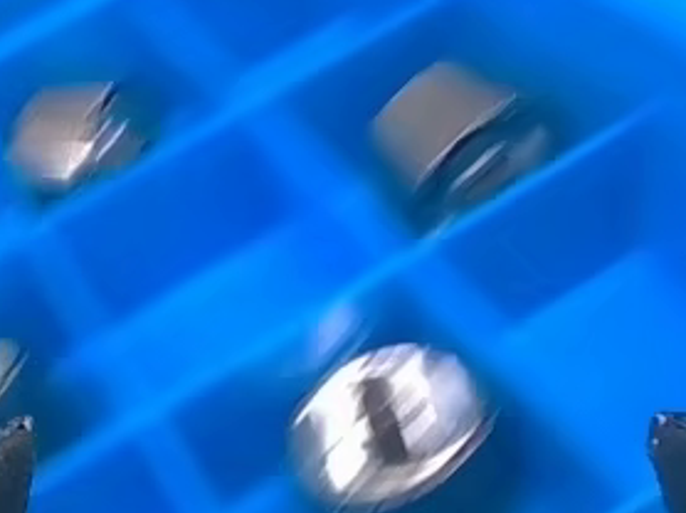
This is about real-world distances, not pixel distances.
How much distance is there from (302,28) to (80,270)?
0.092 meters

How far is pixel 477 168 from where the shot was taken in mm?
190

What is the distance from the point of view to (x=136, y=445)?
157 mm

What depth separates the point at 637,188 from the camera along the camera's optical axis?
186 millimetres

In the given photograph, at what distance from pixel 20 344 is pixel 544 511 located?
10.5 centimetres

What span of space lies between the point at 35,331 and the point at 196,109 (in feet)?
0.227

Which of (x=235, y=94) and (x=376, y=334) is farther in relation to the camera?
(x=235, y=94)

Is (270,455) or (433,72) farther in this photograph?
(433,72)

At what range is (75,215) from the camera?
196mm

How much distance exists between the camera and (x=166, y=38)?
0.791 feet

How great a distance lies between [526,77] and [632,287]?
48 millimetres

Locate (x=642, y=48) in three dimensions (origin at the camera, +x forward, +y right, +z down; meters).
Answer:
(0.176, 0.051, -0.035)

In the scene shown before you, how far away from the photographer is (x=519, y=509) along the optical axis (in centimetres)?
15.5

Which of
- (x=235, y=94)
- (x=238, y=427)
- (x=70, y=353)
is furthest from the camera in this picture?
(x=235, y=94)

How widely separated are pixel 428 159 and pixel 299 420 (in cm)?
5.9

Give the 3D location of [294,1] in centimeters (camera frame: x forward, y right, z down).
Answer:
(25.0, -1.3, -6.3)

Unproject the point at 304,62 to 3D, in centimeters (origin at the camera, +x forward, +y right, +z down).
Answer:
(24.7, -1.0, -4.8)

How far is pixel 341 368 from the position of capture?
6.39 inches

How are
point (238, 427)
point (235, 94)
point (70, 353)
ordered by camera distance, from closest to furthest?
point (238, 427), point (70, 353), point (235, 94)

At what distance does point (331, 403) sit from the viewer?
15.7 centimetres

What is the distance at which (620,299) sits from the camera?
186 millimetres

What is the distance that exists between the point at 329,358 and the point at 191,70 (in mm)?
98

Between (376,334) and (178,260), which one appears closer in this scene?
(376,334)
